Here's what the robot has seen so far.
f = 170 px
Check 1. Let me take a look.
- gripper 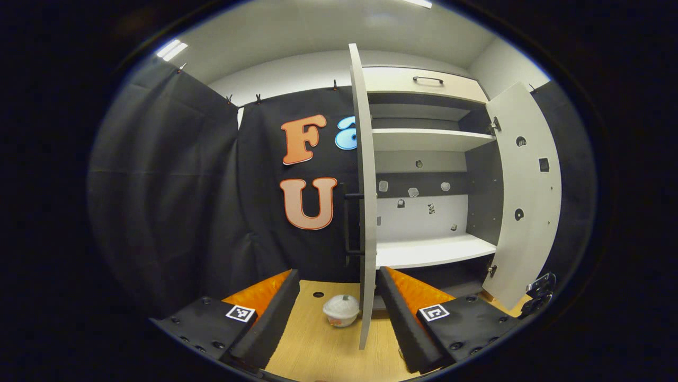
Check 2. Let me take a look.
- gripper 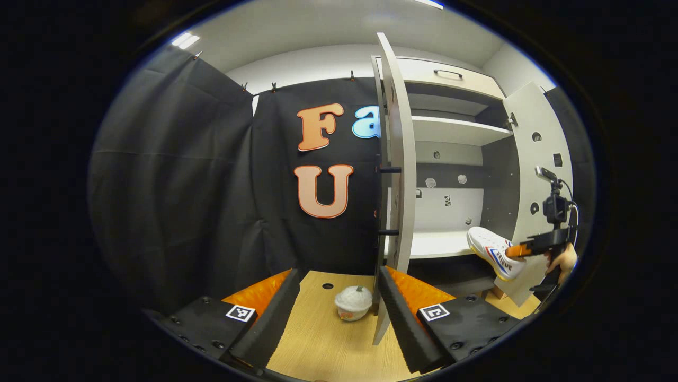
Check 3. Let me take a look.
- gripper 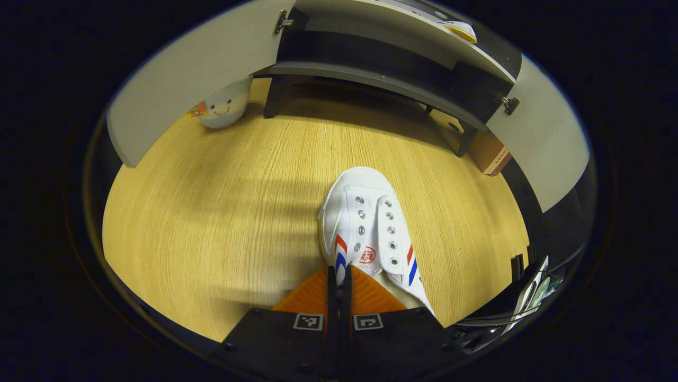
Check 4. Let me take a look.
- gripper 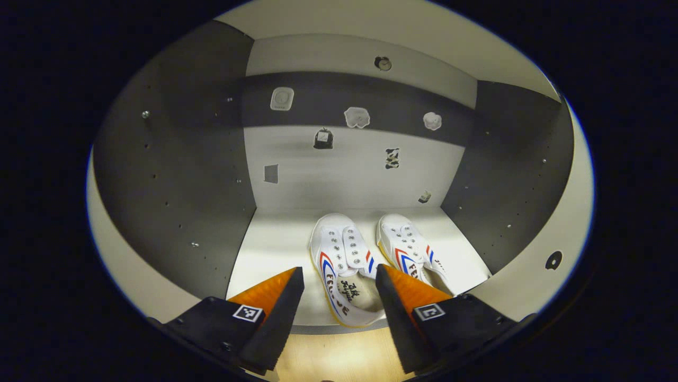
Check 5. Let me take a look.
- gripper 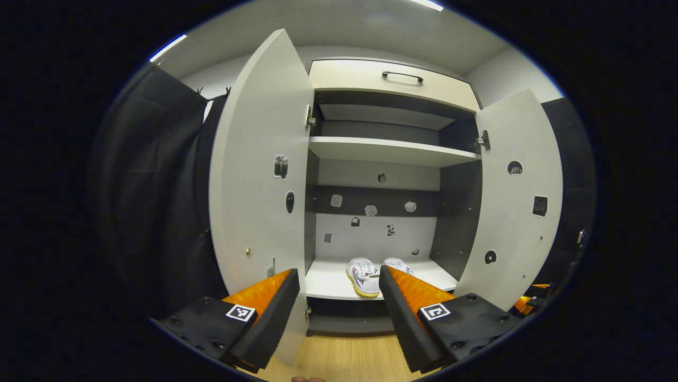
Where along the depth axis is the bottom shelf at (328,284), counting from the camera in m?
It's about 0.432 meters away.
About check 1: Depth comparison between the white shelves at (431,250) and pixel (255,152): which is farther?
Probably pixel (255,152).
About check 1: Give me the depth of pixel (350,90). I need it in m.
0.881 meters or so.
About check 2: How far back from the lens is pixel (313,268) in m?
Approximately 0.854 meters.
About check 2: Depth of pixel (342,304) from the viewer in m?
Depth: 0.409 meters.
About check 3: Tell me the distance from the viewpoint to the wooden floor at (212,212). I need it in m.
I'd say 0.171 meters.
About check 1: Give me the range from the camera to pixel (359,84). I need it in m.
Around 0.212 meters.
